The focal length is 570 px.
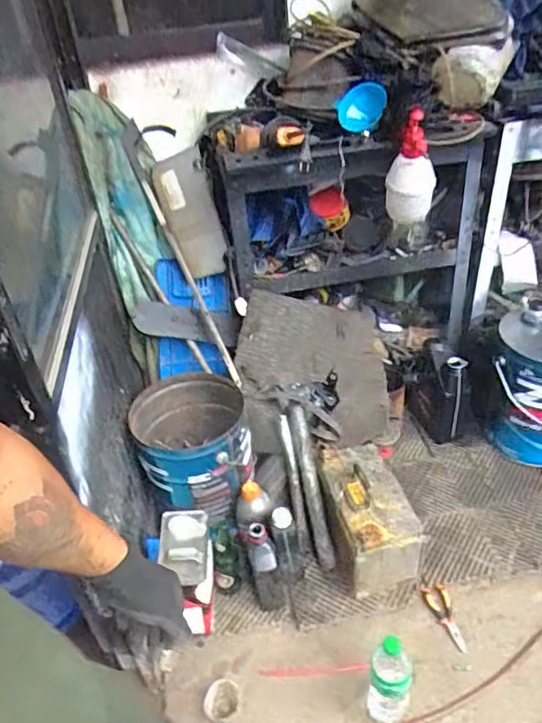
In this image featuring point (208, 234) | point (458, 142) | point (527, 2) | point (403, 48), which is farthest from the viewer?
point (208, 234)

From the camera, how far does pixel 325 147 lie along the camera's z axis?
4.131 feet

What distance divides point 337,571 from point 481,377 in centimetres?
65.2

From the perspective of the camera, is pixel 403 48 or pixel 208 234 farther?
pixel 208 234

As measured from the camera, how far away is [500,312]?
1.704 m

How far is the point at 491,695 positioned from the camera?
1.164 meters

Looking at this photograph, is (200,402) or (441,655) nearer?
(441,655)

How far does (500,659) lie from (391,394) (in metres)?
0.675

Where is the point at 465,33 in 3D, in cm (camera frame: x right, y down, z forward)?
(36.7, -61.9, 107.2)

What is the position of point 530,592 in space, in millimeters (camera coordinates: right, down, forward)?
(607, 540, 1328)

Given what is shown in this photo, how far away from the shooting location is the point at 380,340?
1782mm

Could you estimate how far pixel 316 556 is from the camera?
54.96 inches

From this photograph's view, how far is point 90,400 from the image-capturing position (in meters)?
1.059

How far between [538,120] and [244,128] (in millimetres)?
659

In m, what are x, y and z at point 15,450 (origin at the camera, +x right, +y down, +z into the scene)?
(-0.192, 0.067, 0.425)

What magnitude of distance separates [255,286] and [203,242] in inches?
6.96

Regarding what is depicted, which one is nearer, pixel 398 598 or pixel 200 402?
pixel 398 598

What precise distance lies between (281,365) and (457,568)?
67.9 cm

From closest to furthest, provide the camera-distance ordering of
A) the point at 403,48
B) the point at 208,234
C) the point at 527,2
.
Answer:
the point at 527,2 < the point at 403,48 < the point at 208,234

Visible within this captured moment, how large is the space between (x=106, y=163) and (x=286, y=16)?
0.529 m

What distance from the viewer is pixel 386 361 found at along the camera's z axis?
1756 mm

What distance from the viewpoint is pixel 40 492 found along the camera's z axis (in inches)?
17.74

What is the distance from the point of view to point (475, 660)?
4.009 feet
